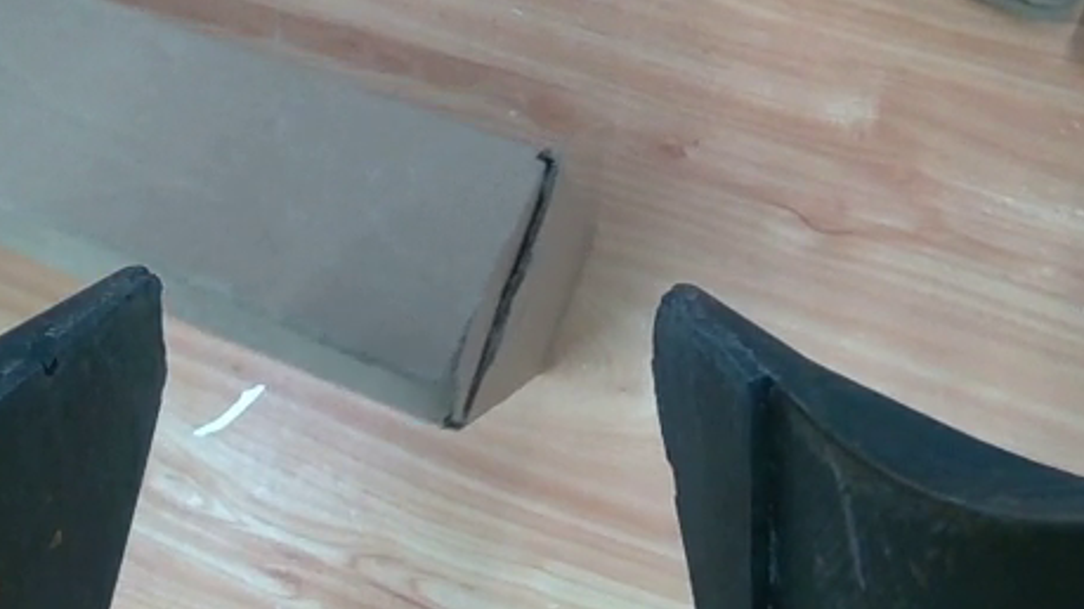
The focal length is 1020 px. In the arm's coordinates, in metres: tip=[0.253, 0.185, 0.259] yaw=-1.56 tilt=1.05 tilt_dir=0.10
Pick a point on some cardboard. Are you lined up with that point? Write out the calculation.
Cardboard: pixel (362, 232)
Spot straight below the gripper: (456, 308)
Error right in the picture ≈ -0.020 m
Error up in the picture ≈ 0.015 m
Picture right, in the arm's axes = (cos(yaw), sin(yaw)) = (cos(-1.56), sin(-1.56)) = (0.011, -1.000)
Picture up, in the arm's axes = (-sin(yaw), cos(yaw)) = (1.000, 0.011)
Move = error right · picture right + error up · picture up = -0.020 · (0.011, -1.000) + 0.015 · (1.000, 0.011) = (0.015, 0.020) m
New position = tip + move = (0.253, 0.185) + (0.015, 0.020) = (0.268, 0.205) m
Distance to move = √(0.015² + 0.020²) = 0.025 m
Lined up (within 0.02 m)? 0.025 ≥ 0.02, so no
